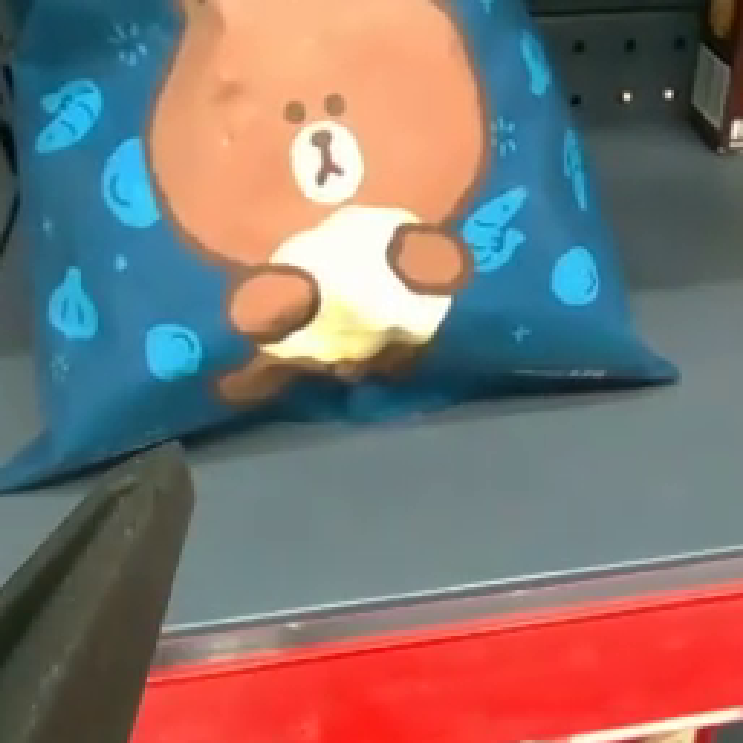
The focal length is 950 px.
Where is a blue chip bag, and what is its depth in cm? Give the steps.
Position in the image: (319, 244)
Opposite edges: (27, 238), (580, 146)
Apparent size = √((580 − 27)² + (238 − 146)²) = 561 px
True size ≈ 15.2 cm
Distance from the camera = focal length × true size / apparent size = 950 × 15.2 / 561 = 25.7 cm
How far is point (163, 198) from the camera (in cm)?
23.0
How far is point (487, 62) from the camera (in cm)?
24.0
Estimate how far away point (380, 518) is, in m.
0.264
